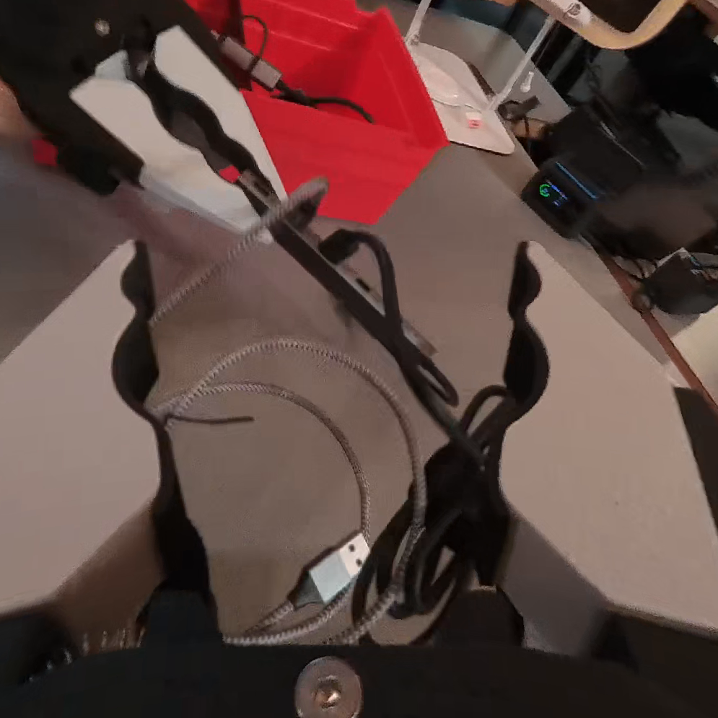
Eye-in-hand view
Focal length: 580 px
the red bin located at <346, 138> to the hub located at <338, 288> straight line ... 17.9 cm
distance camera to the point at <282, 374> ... 37.1 cm
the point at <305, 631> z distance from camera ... 28.7 cm
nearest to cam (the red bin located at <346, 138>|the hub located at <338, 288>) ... The hub
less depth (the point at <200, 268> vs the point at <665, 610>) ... The point at <665, 610>
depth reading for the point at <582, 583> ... 6.7 cm
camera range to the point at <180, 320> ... 36.0 cm
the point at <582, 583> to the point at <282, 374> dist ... 31.3 cm
